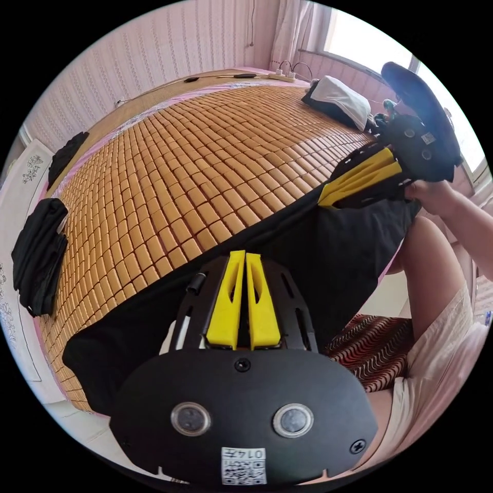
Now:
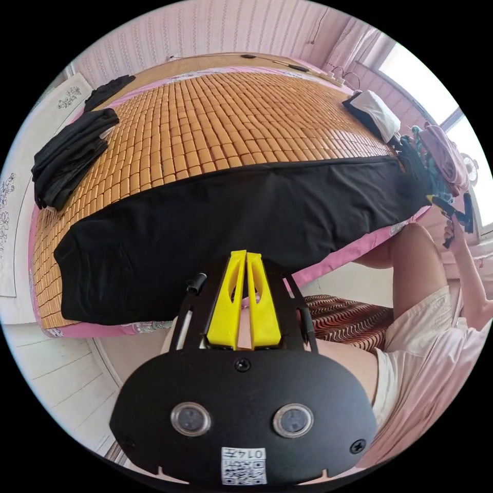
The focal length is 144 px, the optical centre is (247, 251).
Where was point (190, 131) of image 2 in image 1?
[135, 209]
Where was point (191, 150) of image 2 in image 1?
[139, 243]
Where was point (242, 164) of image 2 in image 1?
[199, 249]
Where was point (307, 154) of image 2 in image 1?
[281, 195]
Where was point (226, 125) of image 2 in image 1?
[171, 186]
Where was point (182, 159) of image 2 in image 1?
[133, 259]
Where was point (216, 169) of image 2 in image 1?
[172, 266]
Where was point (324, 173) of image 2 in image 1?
[310, 220]
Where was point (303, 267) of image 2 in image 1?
hidden
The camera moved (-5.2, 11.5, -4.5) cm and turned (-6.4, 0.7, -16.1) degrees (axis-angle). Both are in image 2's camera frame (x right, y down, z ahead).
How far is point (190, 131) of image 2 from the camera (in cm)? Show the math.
In image 1: (135, 209)
Lens distortion: too large to triangulate
Depth by eye ≈ 24.5 cm
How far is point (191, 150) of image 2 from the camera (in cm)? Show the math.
In image 1: (139, 243)
Lens distortion: too large to triangulate
Depth by eye ≈ 22.9 cm
